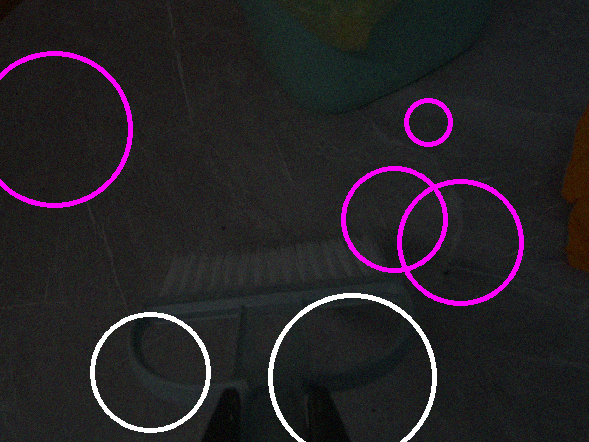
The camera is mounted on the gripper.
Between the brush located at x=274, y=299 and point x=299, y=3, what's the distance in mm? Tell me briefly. Roughly 148 mm.
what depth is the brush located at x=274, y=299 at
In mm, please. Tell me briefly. 145 mm or so.
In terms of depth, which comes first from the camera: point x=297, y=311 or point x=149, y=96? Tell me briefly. Point x=297, y=311 is closer to the camera.
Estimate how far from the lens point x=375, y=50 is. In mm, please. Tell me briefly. I'd estimate 248 mm.
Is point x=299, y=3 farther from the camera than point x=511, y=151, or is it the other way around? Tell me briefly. I think point x=511, y=151.
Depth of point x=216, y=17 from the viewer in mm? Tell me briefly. I'd estimate 415 mm.
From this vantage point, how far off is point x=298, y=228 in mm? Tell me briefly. I'd estimate 258 mm.
